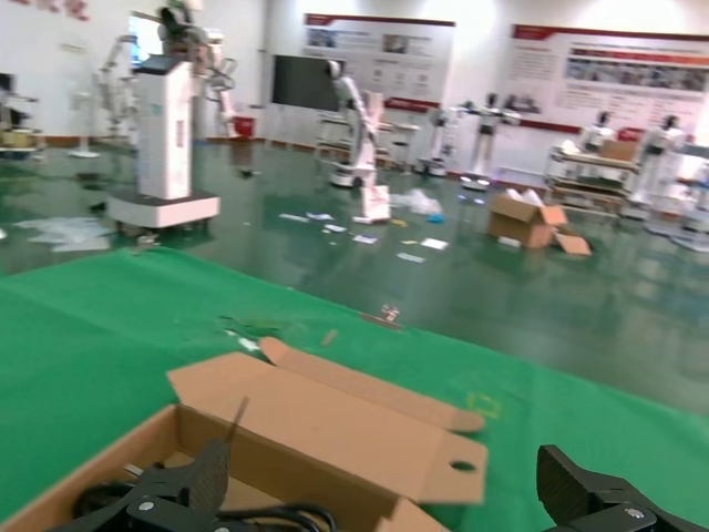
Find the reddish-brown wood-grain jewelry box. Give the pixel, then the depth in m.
No reddish-brown wood-grain jewelry box in view, so I can't say.

